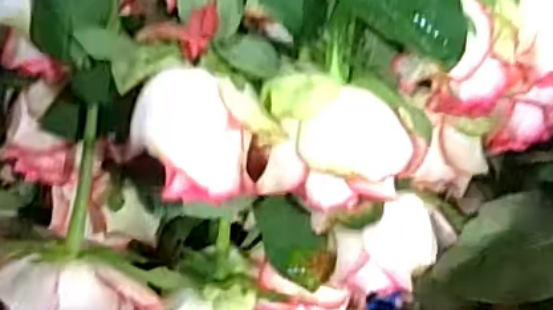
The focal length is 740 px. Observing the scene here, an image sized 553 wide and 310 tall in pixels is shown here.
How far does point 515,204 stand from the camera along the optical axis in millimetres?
329

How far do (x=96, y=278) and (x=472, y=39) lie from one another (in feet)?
0.58

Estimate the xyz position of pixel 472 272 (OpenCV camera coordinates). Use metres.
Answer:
(0.090, 0.054, 0.334)

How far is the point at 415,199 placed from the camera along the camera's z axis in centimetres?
31.9

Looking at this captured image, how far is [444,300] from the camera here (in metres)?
0.34

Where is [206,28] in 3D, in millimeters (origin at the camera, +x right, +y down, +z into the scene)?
(-26, -48, 283)

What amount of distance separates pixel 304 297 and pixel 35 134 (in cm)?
13.8

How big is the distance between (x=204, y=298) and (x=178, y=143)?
97mm

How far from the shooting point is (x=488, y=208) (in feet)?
1.06

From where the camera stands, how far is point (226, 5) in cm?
30.3

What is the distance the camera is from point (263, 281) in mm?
344

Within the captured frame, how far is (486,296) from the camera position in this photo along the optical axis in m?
0.34

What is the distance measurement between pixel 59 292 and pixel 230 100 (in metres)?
0.10

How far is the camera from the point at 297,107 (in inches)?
10.63

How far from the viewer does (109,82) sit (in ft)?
1.01

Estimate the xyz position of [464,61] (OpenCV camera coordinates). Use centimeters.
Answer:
(7.4, -3.6, 28.4)
